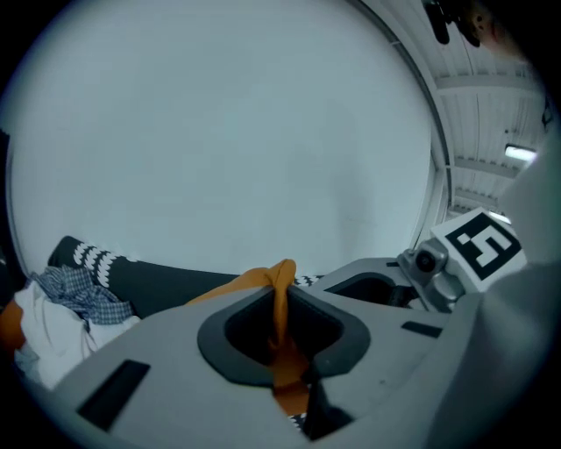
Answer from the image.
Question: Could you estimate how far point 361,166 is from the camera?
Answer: 49.7 cm

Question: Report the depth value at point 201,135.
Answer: 28.1 cm

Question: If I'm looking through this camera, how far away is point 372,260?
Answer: 11.4 cm

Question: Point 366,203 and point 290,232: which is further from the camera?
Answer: point 366,203

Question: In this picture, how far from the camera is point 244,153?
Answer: 33.6 cm

